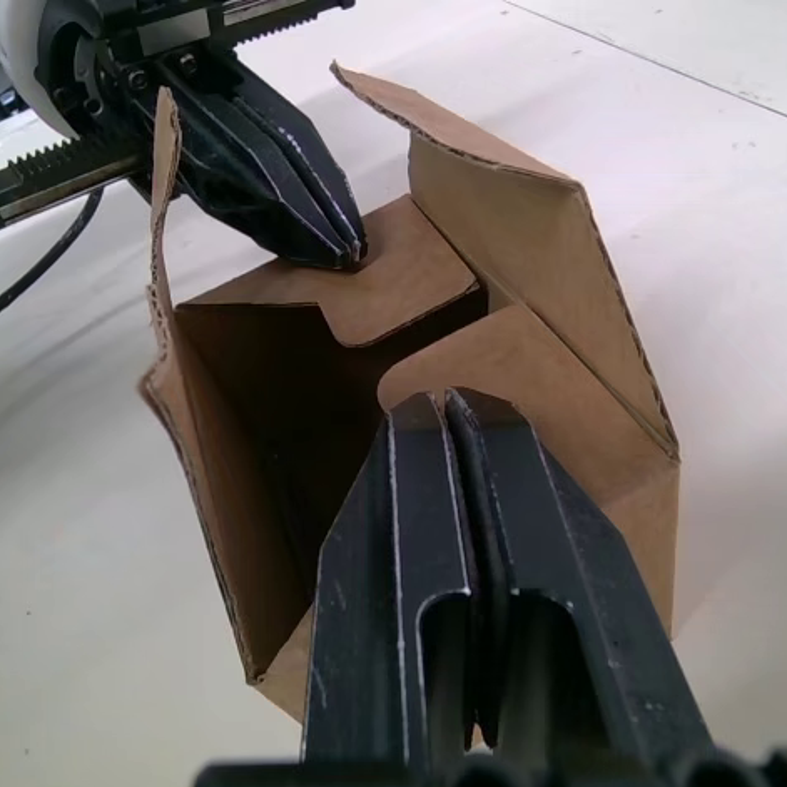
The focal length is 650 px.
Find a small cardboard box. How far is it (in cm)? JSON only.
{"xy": [487, 291], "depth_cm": 13.4}
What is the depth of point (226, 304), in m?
0.14
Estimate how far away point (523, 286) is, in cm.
11.9
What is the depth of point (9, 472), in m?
0.25
